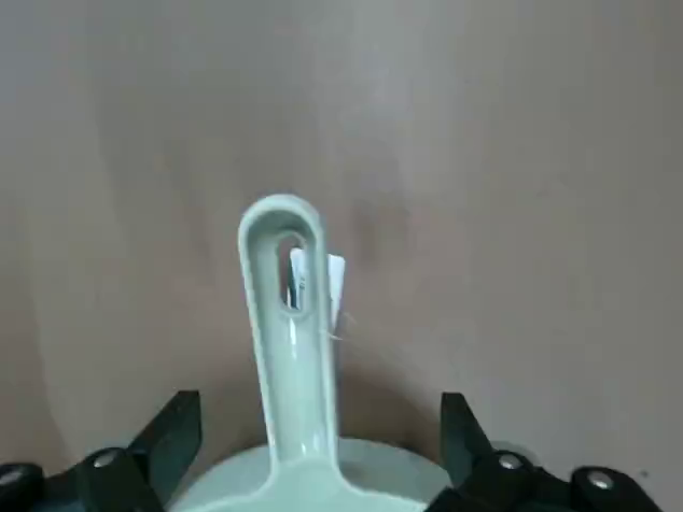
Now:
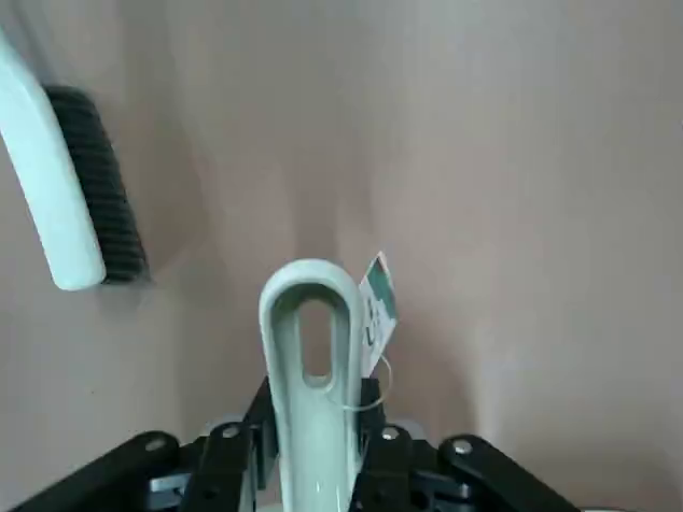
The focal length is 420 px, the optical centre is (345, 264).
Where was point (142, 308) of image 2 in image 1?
out of view
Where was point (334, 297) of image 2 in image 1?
moved
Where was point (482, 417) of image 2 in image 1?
out of view
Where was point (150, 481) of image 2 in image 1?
on the gripper
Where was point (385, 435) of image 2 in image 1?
on the gripper
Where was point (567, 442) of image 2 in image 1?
out of view
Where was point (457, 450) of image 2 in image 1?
on the gripper
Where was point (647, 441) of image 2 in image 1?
out of view
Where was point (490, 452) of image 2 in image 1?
on the gripper
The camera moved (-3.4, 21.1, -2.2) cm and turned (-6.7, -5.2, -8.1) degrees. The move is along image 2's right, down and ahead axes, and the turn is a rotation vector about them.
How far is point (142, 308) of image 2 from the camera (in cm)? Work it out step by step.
In image 1: out of view, so can't triangulate
Depth ≈ 34.0 cm
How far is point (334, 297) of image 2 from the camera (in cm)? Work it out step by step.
In image 1: it moved, so can't triangulate
Depth ≈ 13.4 cm
